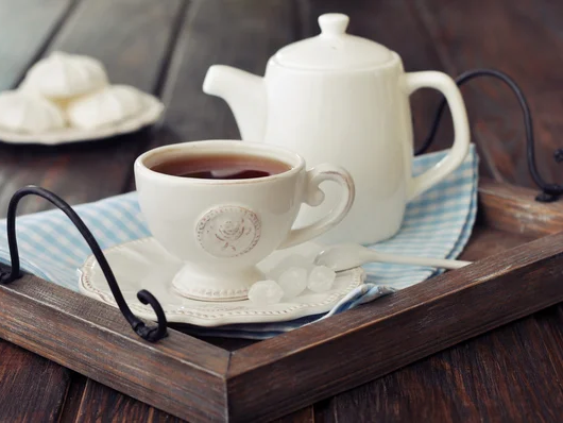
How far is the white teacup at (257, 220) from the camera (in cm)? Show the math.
Edge pixels: (137, 197), (354, 197)
True size ≈ 11.9 cm
Size in pixels = 354 - 137 = 217 px
Focal length ≈ 1470 px
Distance from the camera = focal length · true size / size in pixels = 1470 · 11.9 / 217 = 80.6 cm
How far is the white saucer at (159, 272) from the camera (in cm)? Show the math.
Edge pixels: (80, 274), (363, 283)
True size ≈ 15.7 cm
Size in pixels = √((363 - 80)² + (283 - 274)²) = 283 px
Distance from the camera = focal length · true size / size in pixels = 1470 · 15.7 / 283 = 81.6 cm
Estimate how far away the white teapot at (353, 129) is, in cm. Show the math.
Edge pixels: (224, 65), (367, 244)
True size ≈ 14.1 cm
Size in pixels = √((367 - 224)² + (244 - 65)²) = 229 px
Distance from the camera = focal length · true size / size in pixels = 1470 · 14.1 / 229 = 90.5 cm
